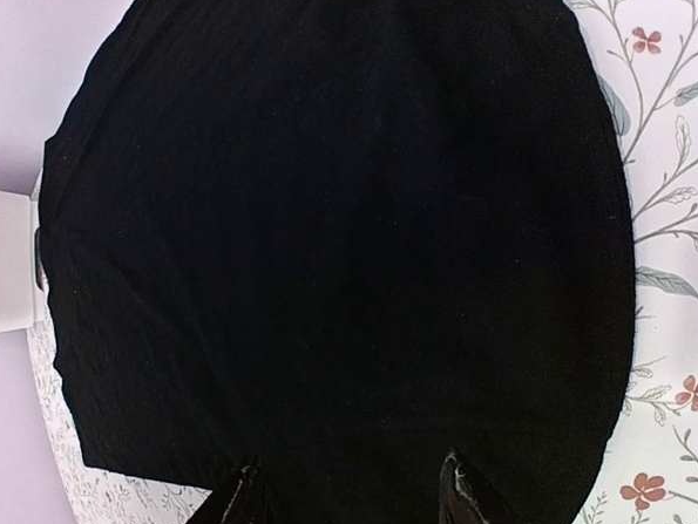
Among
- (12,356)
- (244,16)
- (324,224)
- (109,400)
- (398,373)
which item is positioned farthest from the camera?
(12,356)

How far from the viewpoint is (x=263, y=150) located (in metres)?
0.223

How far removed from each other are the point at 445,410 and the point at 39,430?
2.994 feet

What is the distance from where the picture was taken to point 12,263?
49.6 cm

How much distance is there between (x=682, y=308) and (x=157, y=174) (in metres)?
0.345

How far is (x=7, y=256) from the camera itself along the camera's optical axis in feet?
1.608

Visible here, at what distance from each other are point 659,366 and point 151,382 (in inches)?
13.83

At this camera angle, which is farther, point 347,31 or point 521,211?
point 347,31

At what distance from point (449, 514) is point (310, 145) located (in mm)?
178

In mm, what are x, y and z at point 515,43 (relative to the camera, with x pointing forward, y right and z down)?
(142, 70, -92)

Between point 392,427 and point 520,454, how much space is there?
0.062 meters

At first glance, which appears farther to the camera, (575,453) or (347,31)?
(347,31)

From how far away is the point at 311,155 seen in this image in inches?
7.99

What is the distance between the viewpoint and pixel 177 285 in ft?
0.901

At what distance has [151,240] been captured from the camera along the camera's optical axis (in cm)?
29.8

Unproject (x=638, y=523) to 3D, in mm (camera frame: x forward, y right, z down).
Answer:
(113, 124, 111)

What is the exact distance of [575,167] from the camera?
0.434 ft

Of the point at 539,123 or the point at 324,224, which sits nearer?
the point at 539,123

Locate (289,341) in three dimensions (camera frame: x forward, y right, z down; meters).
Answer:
(0.213, -0.032, 0.043)

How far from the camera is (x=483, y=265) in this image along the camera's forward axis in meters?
0.154

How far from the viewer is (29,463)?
59.0 cm

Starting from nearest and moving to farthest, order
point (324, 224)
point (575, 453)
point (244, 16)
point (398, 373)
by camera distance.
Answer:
point (575, 453)
point (398, 373)
point (324, 224)
point (244, 16)
